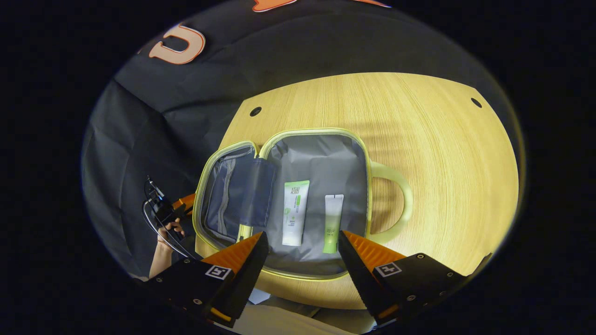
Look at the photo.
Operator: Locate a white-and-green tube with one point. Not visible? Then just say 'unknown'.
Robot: (294, 212)
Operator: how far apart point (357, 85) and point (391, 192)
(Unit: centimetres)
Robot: around 38.9 centimetres
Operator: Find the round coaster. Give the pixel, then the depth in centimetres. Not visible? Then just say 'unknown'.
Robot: unknown
